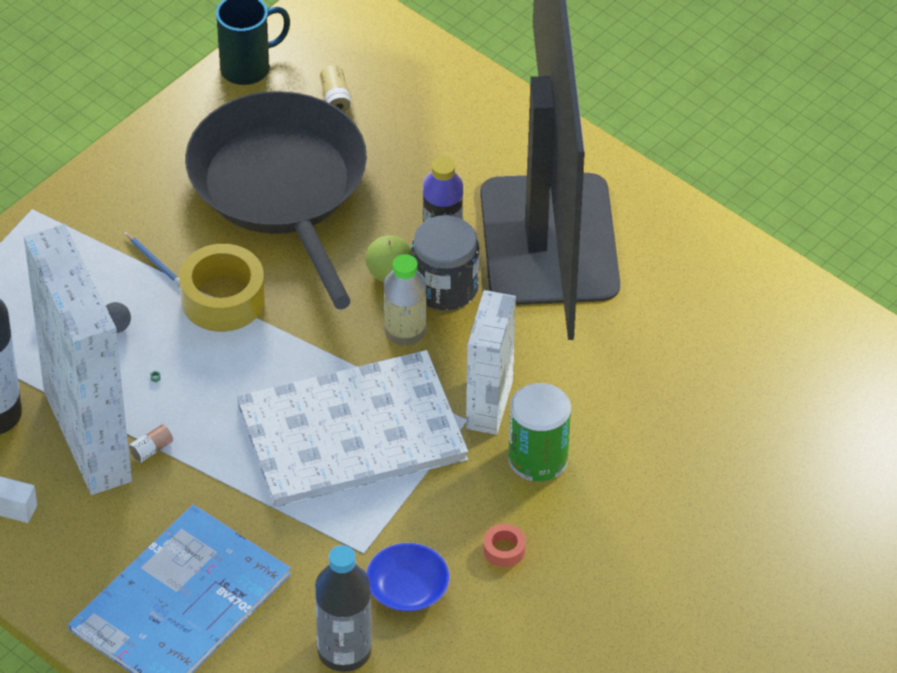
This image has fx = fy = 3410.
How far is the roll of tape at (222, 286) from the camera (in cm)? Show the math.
True size ≈ 10.6 cm
Endpoints: (180, 289), (264, 285)
Size in the image = sqrt((264 - 180)^2 + (289 - 285)^2) = 84 px
Distance = focal length * true size / size in the image = 3410 * 10.6 / 84 = 430.3 cm
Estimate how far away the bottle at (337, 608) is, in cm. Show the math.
True size ≈ 6.3 cm
Endpoints: (316, 609), (370, 607)
Size in the image = sqrt((370 - 316)^2 + (609 - 607)^2) = 54 px
Distance = focal length * true size / size in the image = 3410 * 6.3 / 54 = 397.8 cm
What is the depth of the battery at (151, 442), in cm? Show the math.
True size ≈ 5.5 cm
Endpoints: (132, 455), (169, 431)
Size in the image = sqrt((169 - 132)^2 + (455 - 431)^2) = 44 px
Distance = focal length * true size / size in the image = 3410 * 5.5 / 44 = 426.2 cm
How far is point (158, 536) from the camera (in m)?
4.151
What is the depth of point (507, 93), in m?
4.635
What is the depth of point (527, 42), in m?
5.568
